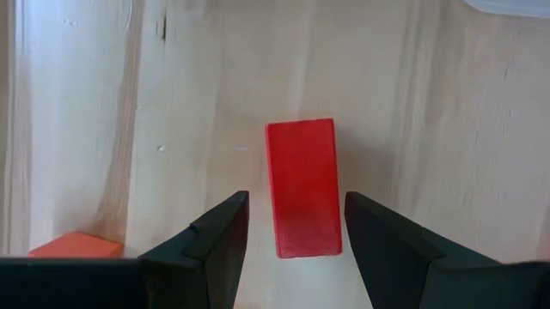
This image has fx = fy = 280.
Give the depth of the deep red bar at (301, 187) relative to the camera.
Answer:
~11.9 centimeters
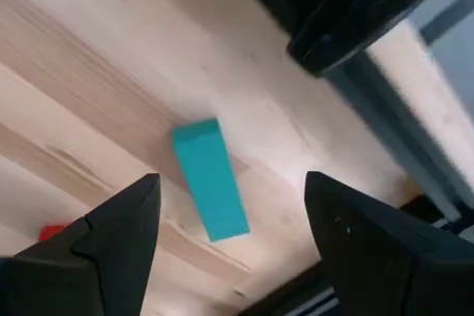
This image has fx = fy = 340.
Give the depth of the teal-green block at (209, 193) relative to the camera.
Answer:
~17.8 centimeters
